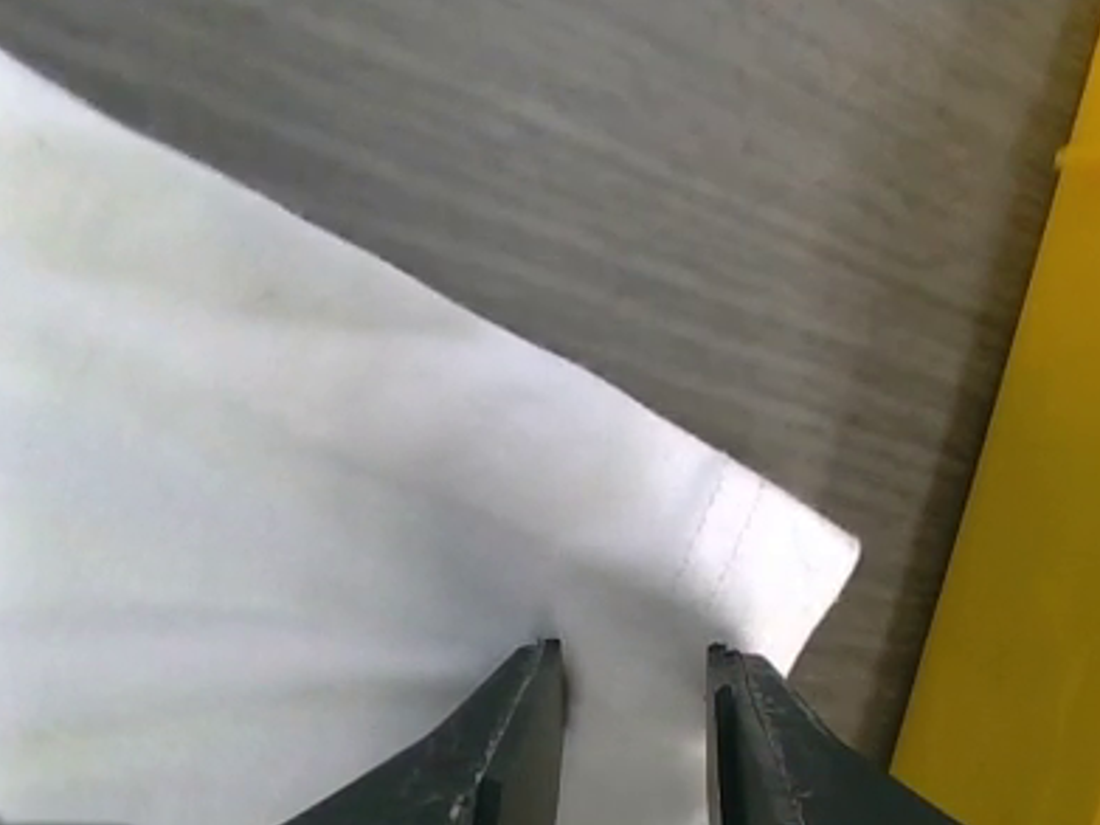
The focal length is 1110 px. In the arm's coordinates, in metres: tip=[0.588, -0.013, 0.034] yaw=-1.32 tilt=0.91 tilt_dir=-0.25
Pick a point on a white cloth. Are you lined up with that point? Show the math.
White cloth: at (158, 508)
Spot straight below the gripper: (612, 672)
Gap right in the picture ≈ -0.058 m
Gap up in the picture ≈ 0.025 m
Picture right, in the arm's axes = (cos(yaw), sin(yaw)) = (cos(-1.32), sin(-1.32)) = (0.248, -0.969)
Picture up, in the arm's axes = (-sin(yaw), cos(yaw)) = (0.969, 0.248)
Move = gap right × picture right + gap up × picture up = -0.058 × (0.248, -0.969) + 0.025 × (0.969, 0.248) = (0.010, 0.062) m
New position = tip + move = (0.588, -0.013) + (0.010, 0.062) = (0.598, 0.049) m
Length of the move = √(0.010² + 0.062²) = 0.063 m
Lined up (within 0.02 m)? 0.063 ≥ 0.02, so no
